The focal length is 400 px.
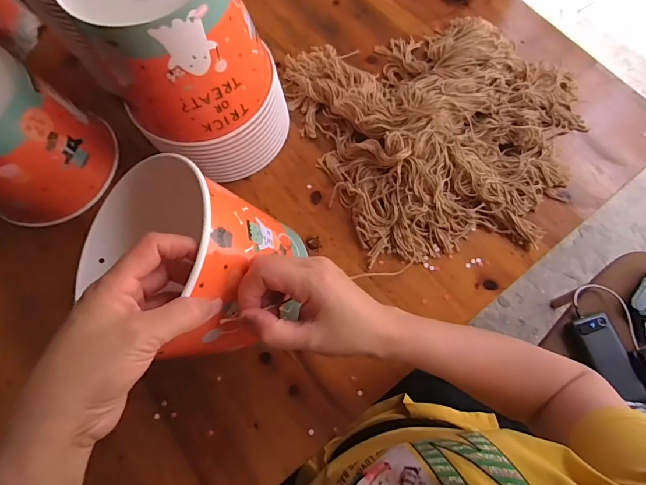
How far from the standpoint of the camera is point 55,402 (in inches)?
8.45

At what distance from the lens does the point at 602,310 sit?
0.669m

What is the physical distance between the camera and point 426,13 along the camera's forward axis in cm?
55.5

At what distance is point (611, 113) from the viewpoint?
502mm

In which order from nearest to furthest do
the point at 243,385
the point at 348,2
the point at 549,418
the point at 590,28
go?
the point at 549,418 < the point at 243,385 < the point at 348,2 < the point at 590,28

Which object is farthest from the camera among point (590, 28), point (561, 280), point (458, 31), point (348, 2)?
point (590, 28)

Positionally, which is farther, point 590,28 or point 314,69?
point 590,28

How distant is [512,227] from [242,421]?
1.185 feet

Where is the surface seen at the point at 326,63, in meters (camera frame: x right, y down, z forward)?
(0.006, -0.234, 0.525)

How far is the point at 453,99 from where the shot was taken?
0.450m

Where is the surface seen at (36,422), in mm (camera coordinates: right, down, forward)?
(-140, 89, 211)

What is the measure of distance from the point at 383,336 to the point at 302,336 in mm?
71

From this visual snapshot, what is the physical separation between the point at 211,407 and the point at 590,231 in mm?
1164

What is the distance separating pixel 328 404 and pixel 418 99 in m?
0.356

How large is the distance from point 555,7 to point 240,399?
160.4 centimetres

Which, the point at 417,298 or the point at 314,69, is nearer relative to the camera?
the point at 417,298

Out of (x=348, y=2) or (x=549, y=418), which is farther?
(x=348, y=2)

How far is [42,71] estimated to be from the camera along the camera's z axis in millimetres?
619

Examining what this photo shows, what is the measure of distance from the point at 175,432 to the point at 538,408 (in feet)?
1.162

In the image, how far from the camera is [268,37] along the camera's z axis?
0.573 meters

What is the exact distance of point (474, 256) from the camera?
0.443m

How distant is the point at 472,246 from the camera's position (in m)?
0.446

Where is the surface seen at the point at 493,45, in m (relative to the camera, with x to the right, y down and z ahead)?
(0.216, -0.248, 0.485)
